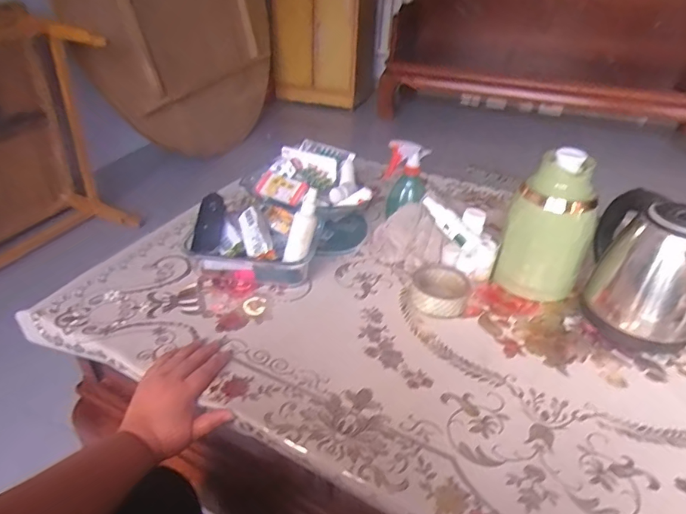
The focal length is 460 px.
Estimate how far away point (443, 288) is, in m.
0.71
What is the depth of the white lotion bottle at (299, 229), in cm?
72.5
